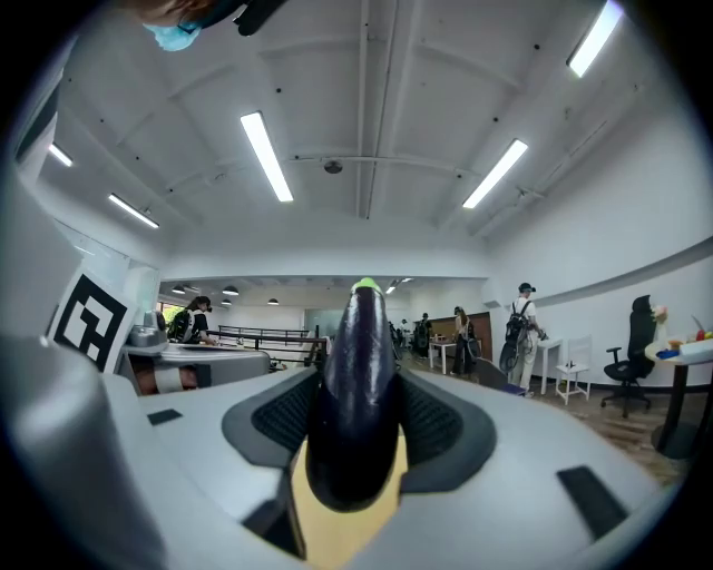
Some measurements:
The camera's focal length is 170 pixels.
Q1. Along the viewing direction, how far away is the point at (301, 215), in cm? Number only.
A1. 349.6

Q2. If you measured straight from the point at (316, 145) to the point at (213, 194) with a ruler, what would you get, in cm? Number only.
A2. 263.1

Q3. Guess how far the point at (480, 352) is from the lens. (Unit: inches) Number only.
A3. 141.7

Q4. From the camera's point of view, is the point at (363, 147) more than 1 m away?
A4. Yep

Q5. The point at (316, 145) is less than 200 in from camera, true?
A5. Yep

